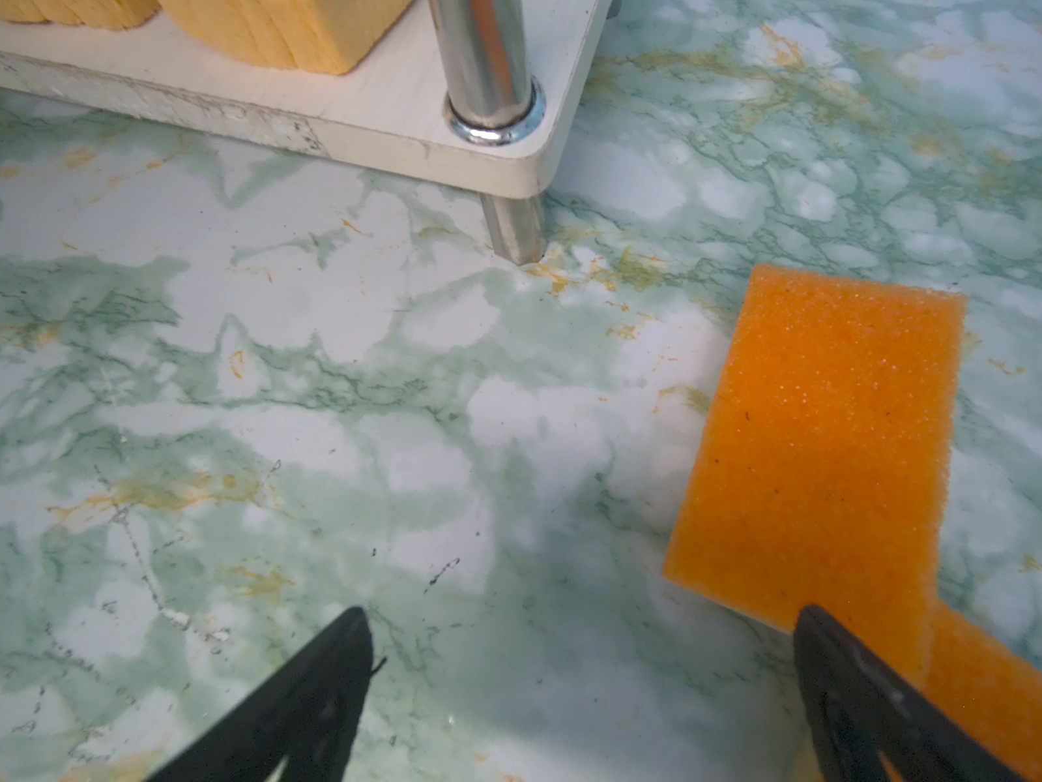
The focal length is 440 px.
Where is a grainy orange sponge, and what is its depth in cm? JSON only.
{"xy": [810, 516], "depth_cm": 13.3}
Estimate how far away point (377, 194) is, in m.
0.206
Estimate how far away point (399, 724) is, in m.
0.137
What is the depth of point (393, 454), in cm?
16.5
